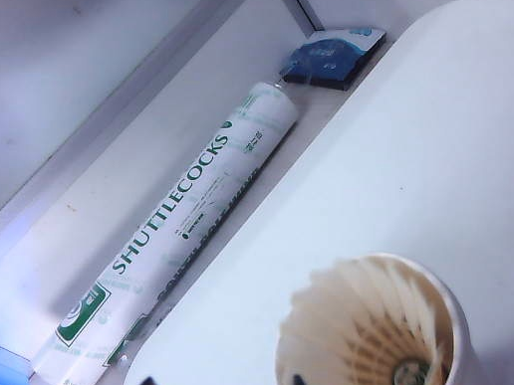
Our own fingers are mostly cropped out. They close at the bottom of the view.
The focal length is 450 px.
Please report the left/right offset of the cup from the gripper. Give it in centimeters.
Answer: 7.4 cm to the right
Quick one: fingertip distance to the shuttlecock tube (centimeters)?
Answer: 41.1 cm
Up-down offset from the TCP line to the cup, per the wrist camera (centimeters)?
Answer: 4.7 cm down
